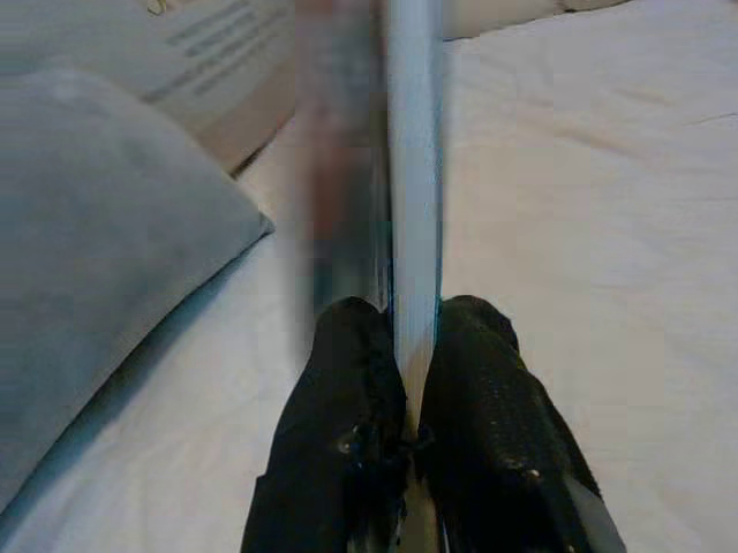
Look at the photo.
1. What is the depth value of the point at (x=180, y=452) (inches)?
The depth is 12.4 in.
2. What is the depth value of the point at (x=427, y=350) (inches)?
The depth is 3.0 in.
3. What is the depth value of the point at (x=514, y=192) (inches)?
The depth is 18.6 in.
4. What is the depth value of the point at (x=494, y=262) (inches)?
The depth is 15.7 in.
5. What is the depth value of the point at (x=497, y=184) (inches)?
The depth is 19.3 in.
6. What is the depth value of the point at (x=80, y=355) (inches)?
The depth is 12.5 in.
